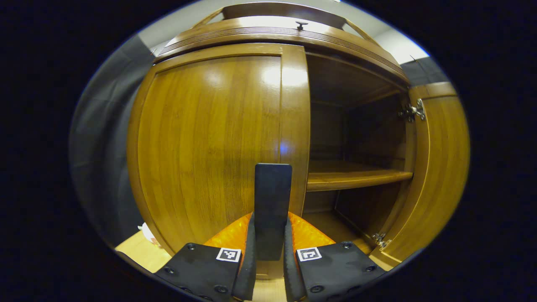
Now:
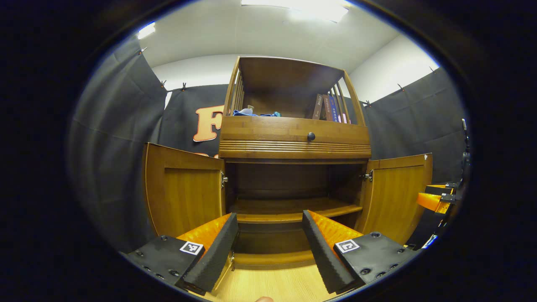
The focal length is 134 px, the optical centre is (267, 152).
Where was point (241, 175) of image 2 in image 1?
hidden
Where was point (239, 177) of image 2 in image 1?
hidden
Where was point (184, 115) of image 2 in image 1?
hidden
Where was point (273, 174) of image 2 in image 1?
hidden
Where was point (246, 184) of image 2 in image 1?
hidden
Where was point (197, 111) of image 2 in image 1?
hidden
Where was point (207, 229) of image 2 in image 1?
on the gripper
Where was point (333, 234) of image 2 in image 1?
on the gripper
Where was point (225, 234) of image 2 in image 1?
on the gripper
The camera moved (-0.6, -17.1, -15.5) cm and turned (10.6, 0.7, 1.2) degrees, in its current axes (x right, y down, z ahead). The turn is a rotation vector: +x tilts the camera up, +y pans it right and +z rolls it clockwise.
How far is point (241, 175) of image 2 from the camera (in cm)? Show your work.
Same point in image 1: hidden, so can't triangulate
Depth by eye ≈ 68.6 cm
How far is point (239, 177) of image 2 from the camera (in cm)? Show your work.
Same point in image 1: hidden, so can't triangulate
Depth by eye ≈ 68.5 cm
